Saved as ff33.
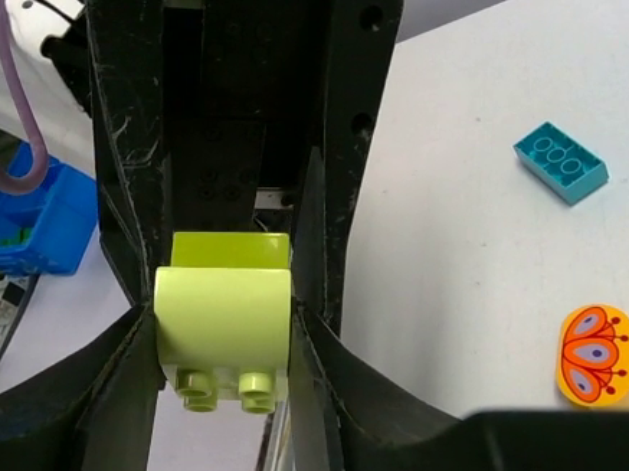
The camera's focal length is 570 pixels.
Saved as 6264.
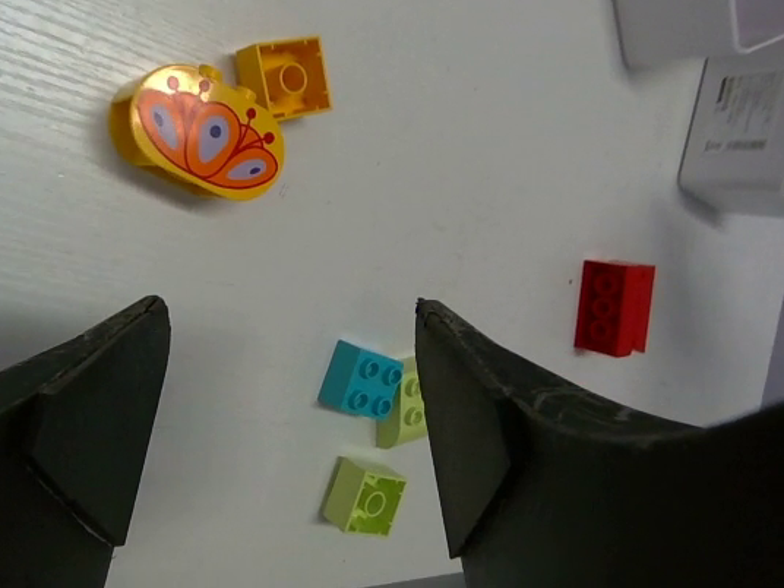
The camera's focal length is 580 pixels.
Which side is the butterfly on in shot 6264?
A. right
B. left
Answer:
B. left
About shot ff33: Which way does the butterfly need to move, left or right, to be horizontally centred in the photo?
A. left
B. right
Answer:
A. left
